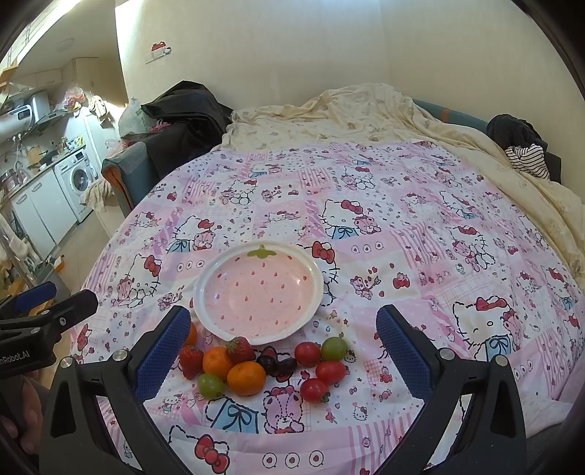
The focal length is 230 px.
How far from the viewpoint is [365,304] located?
297 mm

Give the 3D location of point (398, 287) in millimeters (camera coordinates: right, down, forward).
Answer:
(174, 67, 307)

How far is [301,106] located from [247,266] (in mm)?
1326

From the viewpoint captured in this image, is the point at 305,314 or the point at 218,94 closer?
the point at 305,314

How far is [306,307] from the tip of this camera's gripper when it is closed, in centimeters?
19.0

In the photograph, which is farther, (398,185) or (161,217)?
(398,185)

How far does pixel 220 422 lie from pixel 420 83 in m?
1.775

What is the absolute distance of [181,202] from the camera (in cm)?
54.2

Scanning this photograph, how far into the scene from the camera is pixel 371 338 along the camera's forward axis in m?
0.250

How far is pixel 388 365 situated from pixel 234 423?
189mm

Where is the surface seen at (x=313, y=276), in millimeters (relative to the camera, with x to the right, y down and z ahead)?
(45, 51, 343)

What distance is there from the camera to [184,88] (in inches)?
43.33

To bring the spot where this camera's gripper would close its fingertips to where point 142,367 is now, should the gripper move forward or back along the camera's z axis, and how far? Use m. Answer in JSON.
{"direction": "back", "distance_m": 0.067}

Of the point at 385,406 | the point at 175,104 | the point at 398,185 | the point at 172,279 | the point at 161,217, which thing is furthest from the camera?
the point at 175,104

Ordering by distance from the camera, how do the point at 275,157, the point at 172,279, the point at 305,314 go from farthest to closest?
the point at 275,157, the point at 172,279, the point at 305,314

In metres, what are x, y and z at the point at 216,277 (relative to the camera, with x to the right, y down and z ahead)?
(-0.114, 0.058, 0.369)

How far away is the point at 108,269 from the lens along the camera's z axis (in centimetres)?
37.3

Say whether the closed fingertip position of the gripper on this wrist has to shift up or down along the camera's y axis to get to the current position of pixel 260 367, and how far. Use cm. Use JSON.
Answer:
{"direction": "down", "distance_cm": 10.3}

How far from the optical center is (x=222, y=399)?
20.1cm

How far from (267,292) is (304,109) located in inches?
52.28

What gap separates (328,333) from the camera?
28.0 cm

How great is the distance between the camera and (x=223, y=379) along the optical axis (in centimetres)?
22.1

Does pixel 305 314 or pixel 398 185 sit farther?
pixel 398 185

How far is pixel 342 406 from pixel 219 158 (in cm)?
82.6

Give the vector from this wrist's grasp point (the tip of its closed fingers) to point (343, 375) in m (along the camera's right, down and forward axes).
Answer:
(0.067, 0.115, 0.090)

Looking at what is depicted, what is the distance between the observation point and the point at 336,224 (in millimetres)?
438
